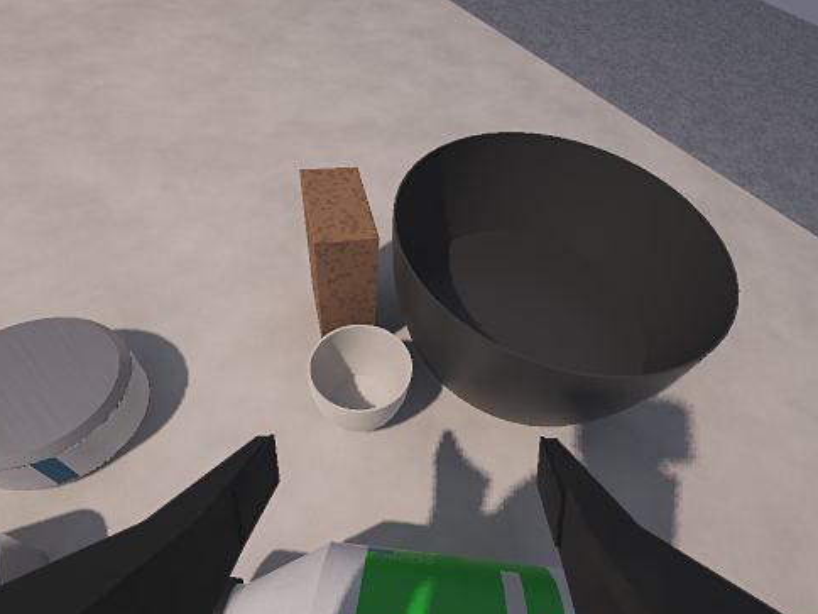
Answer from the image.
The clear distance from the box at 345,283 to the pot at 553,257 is 1.1 centimetres.
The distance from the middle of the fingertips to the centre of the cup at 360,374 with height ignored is 8.6 centimetres.
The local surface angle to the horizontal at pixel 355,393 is 0°.
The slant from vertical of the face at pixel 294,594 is 53°.
